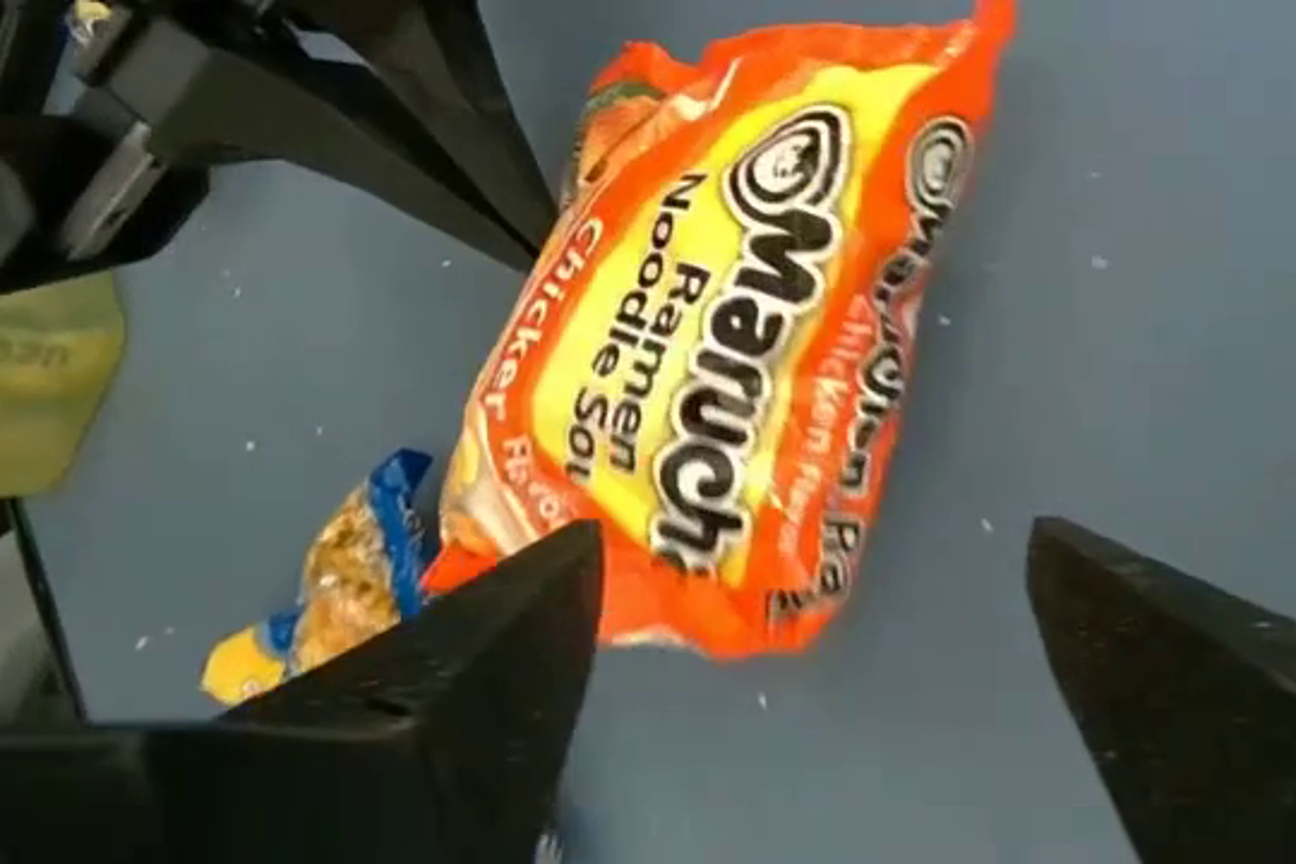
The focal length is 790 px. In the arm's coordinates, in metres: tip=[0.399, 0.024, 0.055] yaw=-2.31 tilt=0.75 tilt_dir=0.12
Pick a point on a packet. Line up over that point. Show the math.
Packet: at (682, 416)
Spot straight below the gripper: (956, 545)
Gap right in the picture ≈ -0.027 m
Gap up in the picture ≈ 0.022 m
Picture right, in the arm's axes = (cos(yaw), sin(yaw)) = (cos(-2.31), sin(-2.31)) = (-0.674, -0.739)
Picture up, in the arm's axes = (-sin(yaw), cos(yaw)) = (0.739, -0.674)
Move = gap right · picture right + gap up · picture up = -0.027 · (-0.674, -0.739) + 0.022 · (0.739, -0.674) = (0.034, 0.005) m
Goal = tip + move = (0.399, 0.024) + (0.034, 0.005) = (0.433, 0.029) m
Distance to move = √(0.034² + 0.005²) = 0.034 m
Lined up to begin with (within 0.02 m)? 0.034 ≥ 0.02, so no
